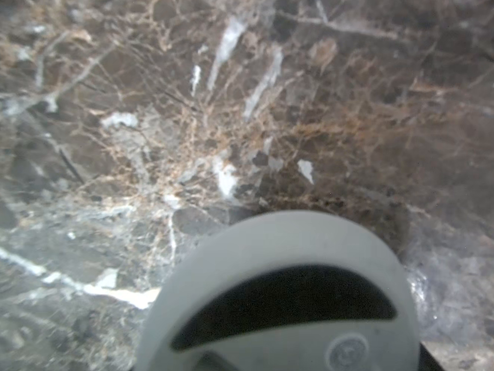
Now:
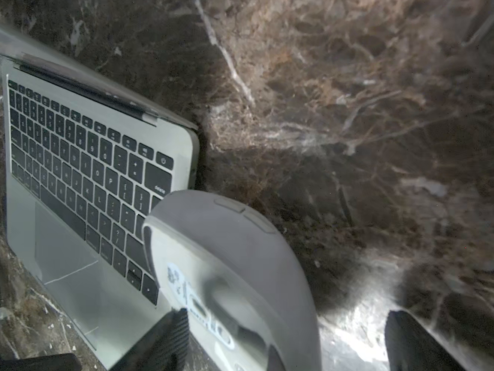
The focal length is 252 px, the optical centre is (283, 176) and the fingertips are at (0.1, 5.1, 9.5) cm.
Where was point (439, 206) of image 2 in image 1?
[137, 135]
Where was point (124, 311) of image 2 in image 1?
out of view
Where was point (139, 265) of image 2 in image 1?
out of view
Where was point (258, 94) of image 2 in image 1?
out of view
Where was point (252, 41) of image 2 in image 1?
out of view
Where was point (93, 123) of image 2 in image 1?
out of view
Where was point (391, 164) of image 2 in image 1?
[89, 108]
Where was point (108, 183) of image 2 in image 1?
out of view
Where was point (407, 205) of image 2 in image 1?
[115, 144]
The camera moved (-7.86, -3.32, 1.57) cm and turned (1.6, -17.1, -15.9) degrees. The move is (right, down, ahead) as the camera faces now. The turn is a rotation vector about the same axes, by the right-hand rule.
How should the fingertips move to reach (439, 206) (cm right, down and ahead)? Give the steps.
In image 1: (137, 135)
Lens distortion: small
With the camera's turn undone = (137, 135) rotated by (-1.6, 17.1, 15.9) degrees = (238, 122)
Shift in x = 238 - 439 = -201 px
Pixels from centre = 238 - 283 = -45 px
Depth = (focal length * move right - pixels from centre * move ahead) / shift = (252 * (-7.86) - (-45) * 1.57) / (-201) = (-1980.72 - (-70.65)) / (-201) = -1910.07 / (-201) = 9.5 cm
Right of the camera = (x - centre x) * depth / focal length = (439 - 283) * 9.5 / 252 = 5.9 cm
Down from the camera = (y - centre y) * depth / focal length = (206 - 176) * 9.5 / 252 = 1.1 cm
Offset = (right, down, depth) - fingertips = (5.9, 1.1, 9.5) - (0.1, 5.1, 9.5) = (5.8, -4.0, 0.0) cm
Between the fingers? no
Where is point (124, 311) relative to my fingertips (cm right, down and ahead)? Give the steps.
In image 1: out of view, so can't triangulate
Depth ~ 19.8 cm
Right of the camera ~ -12.5 cm
Down from the camera ~ 9.9 cm
Offset = (right, down, depth) - fingertips = (-12.5, 9.9, 19.8) - (0.1, 5.1, 9.5) = (-12.6, 4.8, 10.3) cm
Between the fingers? no
